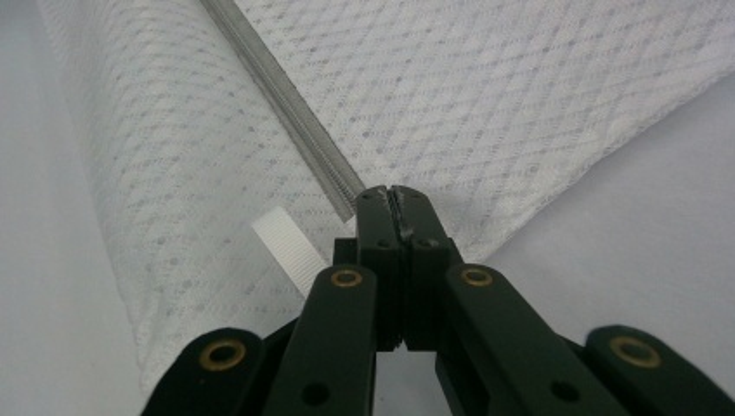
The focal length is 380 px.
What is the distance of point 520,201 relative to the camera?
0.10 metres

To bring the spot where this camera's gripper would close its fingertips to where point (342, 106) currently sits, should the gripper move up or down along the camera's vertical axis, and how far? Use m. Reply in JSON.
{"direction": "up", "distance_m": 0.040}

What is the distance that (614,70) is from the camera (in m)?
0.12

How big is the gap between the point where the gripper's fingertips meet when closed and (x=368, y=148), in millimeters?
26

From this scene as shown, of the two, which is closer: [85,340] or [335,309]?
[335,309]

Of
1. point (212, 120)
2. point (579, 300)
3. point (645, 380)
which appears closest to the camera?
point (645, 380)

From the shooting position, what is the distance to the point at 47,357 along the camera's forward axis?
12.4 cm

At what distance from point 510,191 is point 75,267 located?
0.15m

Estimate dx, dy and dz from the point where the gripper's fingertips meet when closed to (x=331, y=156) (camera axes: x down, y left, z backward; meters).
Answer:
(-0.022, 0.019, -0.002)

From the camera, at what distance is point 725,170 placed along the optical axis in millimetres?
102

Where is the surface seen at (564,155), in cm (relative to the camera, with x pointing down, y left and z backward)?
(-1.5, -5.7, -10.8)

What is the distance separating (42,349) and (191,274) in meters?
0.08

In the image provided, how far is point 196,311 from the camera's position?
0.09 m

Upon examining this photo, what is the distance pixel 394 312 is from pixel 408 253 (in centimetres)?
1.2

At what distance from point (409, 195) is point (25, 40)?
0.781 feet

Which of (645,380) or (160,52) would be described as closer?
(645,380)

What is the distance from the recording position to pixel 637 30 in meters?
0.12

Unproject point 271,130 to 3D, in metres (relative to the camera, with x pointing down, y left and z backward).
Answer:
(-0.025, 0.032, -0.125)

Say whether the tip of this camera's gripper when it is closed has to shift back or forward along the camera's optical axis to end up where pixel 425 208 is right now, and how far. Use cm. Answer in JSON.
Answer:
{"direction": "back", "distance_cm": 2.7}

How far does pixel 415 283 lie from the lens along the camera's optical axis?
0.240 ft

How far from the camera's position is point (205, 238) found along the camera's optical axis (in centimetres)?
9.8

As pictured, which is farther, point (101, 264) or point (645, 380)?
point (101, 264)

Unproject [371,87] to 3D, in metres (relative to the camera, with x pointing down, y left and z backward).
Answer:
(-0.042, -0.002, -0.130)

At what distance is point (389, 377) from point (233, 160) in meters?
0.08

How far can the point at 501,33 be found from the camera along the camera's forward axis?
134 millimetres

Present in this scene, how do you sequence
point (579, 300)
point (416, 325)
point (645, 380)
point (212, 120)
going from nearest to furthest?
point (645, 380)
point (416, 325)
point (579, 300)
point (212, 120)

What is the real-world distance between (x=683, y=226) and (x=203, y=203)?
129 mm
